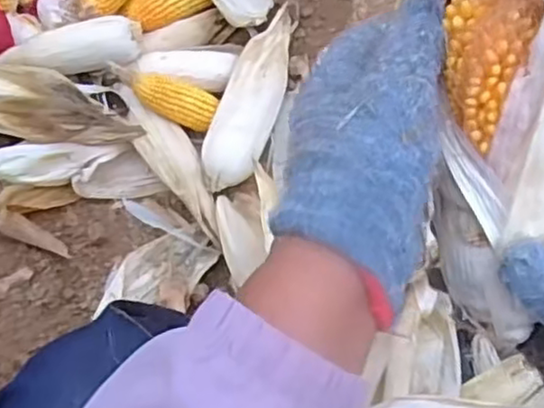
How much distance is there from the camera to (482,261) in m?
0.317

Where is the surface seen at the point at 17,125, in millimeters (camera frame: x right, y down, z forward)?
(-309, -95, 796)

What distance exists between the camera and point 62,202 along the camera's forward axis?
845mm

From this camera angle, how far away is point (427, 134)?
276 mm

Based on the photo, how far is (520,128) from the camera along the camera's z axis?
29.0cm

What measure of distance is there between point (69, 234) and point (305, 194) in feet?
2.016

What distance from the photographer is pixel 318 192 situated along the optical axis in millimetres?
274

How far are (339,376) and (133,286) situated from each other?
23.47 inches

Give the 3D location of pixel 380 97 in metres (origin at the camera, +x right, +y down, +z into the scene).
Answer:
(0.044, -0.044, 0.278)

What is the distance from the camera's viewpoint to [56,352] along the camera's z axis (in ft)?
1.138

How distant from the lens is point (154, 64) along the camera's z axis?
86.3cm

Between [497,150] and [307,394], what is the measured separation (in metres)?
0.132

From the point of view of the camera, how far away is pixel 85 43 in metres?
0.838

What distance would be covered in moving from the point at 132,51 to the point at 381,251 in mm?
655

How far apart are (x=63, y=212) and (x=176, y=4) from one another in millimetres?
322

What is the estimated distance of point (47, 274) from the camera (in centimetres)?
78.0

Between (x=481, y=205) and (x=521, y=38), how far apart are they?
7.5 cm

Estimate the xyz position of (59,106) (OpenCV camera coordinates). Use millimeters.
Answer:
(-256, -117, 788)
